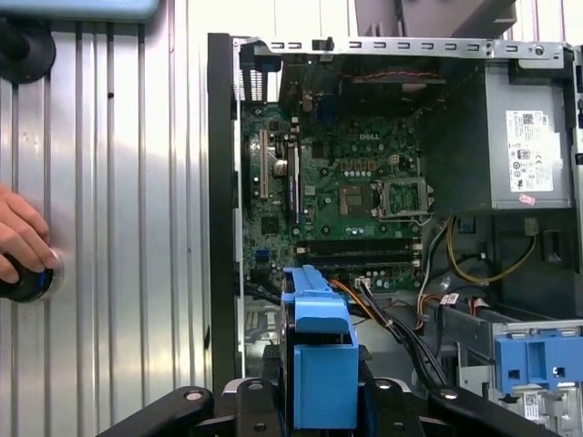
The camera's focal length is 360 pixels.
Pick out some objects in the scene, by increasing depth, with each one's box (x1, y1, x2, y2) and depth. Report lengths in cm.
1. blue plastic object: [282, 266, 359, 430], 11.1 cm
2. blue plastic object: [496, 330, 583, 394], 31.8 cm
3. grey power supply unit: [421, 63, 573, 215], 33.9 cm
4. blue plastic object: [255, 249, 270, 262], 45.0 cm
5. blue plastic object: [317, 95, 338, 127], 45.2 cm
6. green motherboard: [241, 105, 426, 293], 46.9 cm

